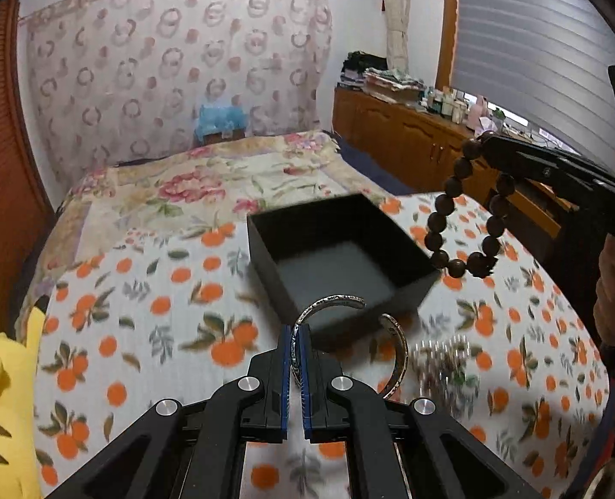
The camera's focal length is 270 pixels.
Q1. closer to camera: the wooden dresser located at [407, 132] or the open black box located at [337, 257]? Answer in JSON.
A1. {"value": "open black box"}

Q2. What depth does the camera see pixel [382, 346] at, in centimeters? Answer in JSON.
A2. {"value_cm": 21.1}

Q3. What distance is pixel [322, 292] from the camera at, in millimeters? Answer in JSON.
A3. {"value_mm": 249}

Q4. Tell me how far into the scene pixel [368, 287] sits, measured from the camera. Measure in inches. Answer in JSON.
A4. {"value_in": 10.2}

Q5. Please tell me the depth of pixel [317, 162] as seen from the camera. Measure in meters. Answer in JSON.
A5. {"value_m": 1.184}

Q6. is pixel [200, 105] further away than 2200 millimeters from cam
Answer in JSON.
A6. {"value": false}

